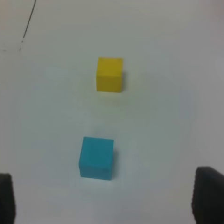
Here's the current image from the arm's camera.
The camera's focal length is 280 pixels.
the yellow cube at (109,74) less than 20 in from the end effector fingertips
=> Yes
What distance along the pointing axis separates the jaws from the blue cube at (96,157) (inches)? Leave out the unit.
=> 7.7
